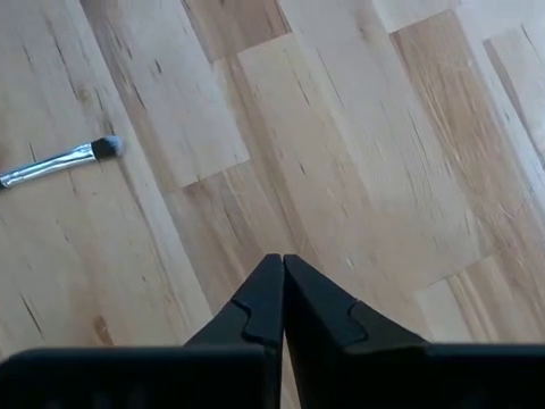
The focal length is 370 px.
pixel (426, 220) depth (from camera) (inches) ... 7.0
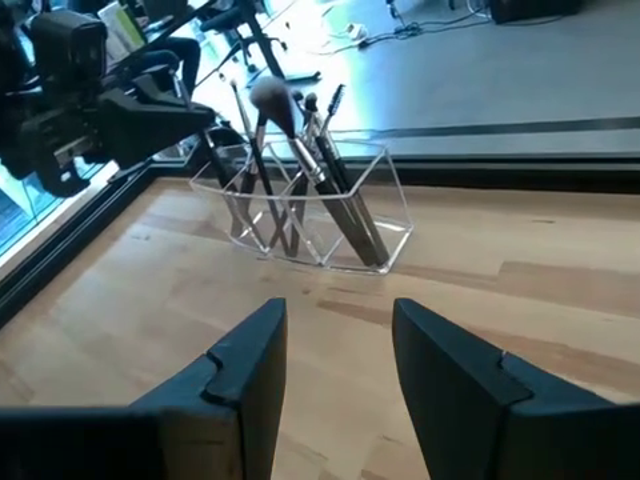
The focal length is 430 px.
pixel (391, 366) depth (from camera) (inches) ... 10.6
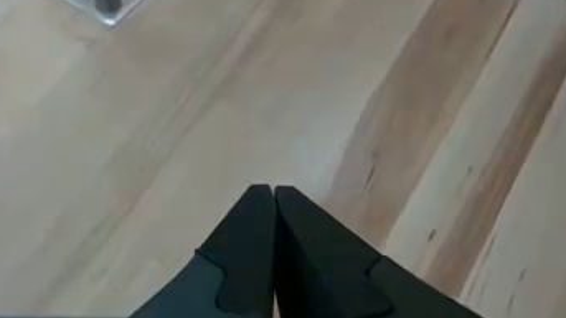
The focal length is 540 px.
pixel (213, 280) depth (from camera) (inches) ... 2.6
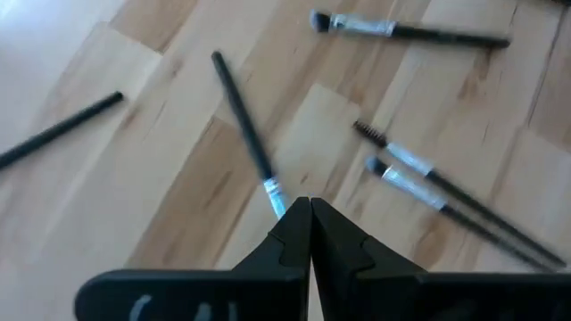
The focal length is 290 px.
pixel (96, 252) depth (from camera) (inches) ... 6.2
